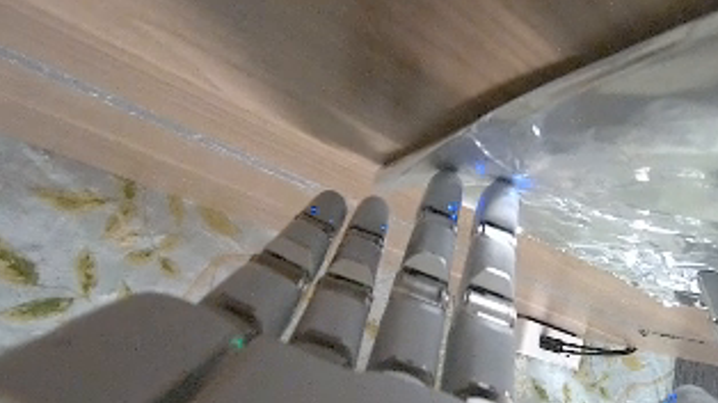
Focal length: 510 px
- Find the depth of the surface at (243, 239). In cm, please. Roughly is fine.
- Close to 53 cm.
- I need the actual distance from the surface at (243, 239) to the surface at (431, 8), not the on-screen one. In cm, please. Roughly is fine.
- ~45 cm
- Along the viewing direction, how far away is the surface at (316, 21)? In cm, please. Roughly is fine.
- About 13 cm from the camera.
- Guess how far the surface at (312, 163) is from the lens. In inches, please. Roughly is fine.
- Looks like 10 in.
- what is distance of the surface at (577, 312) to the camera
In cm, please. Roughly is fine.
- Around 48 cm.
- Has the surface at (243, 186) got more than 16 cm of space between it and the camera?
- Yes.
